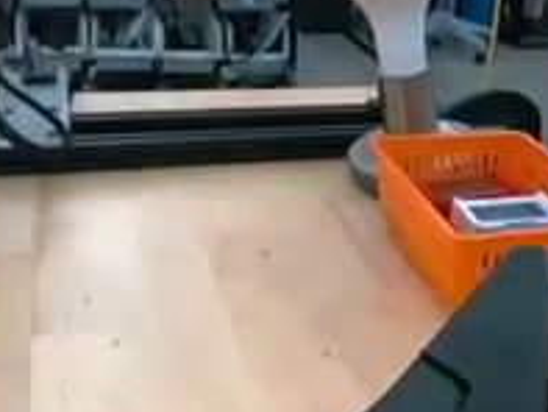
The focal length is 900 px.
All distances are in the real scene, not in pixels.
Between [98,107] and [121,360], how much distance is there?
0.34 meters

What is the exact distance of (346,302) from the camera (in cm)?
50.5

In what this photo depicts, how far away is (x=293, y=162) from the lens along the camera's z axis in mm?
696

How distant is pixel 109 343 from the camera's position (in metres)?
0.47

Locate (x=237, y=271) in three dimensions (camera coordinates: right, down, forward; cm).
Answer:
(-1.8, 3.7, 53.6)

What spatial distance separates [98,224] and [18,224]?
4.7 cm

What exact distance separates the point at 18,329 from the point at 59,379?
5.3cm

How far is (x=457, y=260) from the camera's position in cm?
46.5

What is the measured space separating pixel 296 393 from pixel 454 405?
14.52 inches

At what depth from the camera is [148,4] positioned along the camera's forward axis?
2.27 m

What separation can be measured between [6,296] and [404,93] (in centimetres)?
28.3

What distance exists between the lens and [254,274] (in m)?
0.53

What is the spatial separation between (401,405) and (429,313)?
0.43 meters

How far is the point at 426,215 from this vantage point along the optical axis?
491mm

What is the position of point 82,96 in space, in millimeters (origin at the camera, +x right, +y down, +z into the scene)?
(-153, -93, 783)

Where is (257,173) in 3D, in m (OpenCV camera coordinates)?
(-0.009, -0.024, 0.678)

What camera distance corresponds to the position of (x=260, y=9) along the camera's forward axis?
7.595 ft

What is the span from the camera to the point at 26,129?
679mm
